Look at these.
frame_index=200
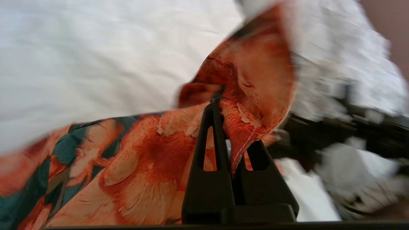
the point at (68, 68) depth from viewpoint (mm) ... 344
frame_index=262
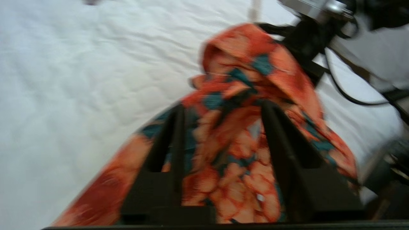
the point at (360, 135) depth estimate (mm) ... 556
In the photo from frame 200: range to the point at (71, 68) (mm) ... 347
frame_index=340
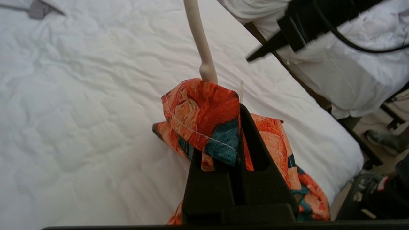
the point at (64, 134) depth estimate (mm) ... 415
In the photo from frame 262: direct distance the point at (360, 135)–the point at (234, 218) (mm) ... 408
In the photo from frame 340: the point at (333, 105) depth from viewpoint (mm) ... 1069
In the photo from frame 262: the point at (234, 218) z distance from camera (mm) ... 434
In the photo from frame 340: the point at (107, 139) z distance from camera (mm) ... 433
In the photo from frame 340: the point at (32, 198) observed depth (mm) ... 355
